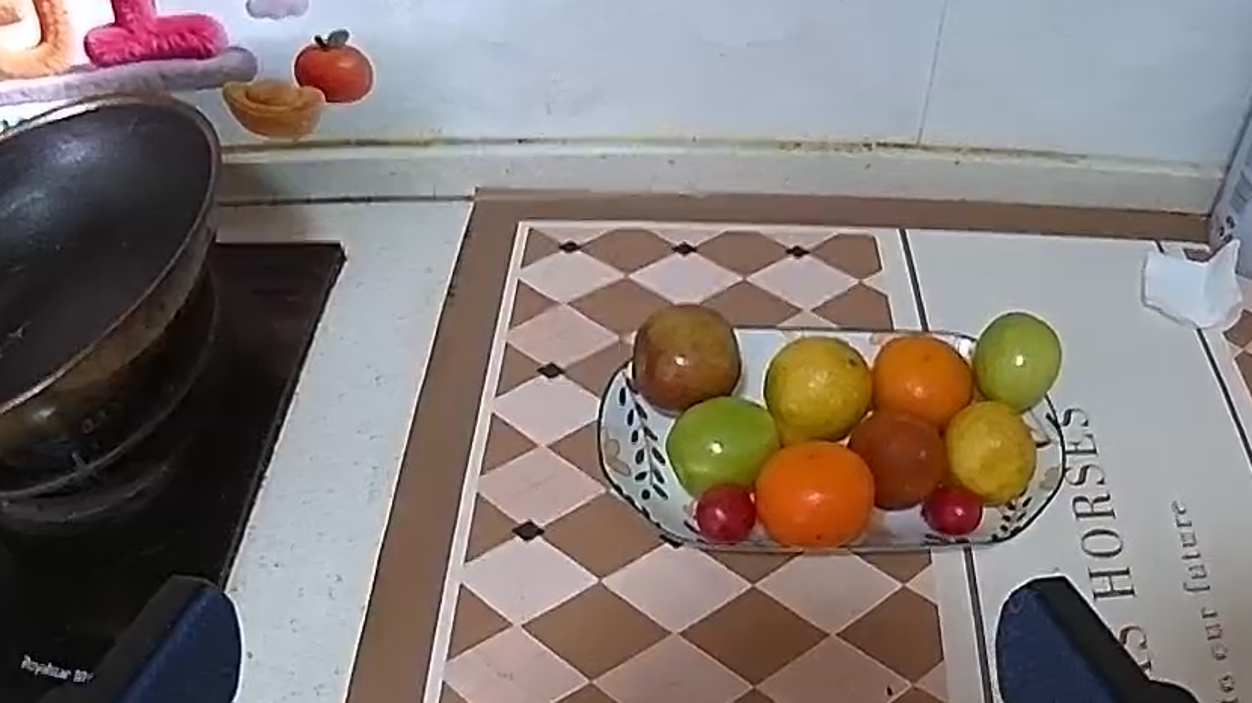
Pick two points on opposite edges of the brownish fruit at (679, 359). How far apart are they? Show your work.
True size ≈ 6.0 cm
Edges: (632, 359), (739, 359)
Size in the image = 739 − 632 = 107 px
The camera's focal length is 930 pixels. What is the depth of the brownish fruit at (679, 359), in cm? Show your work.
Depth = focal length × true size ÷ size in the image = 930 × 6.0 ÷ 107 = 52.1 cm
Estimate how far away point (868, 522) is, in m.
0.456
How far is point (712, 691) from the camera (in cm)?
43.9
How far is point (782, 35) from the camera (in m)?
0.622
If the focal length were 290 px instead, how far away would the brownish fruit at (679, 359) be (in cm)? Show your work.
Depth = focal length × true size ÷ size in the image = 290 × 6.0 ÷ 107 = 16.3 cm
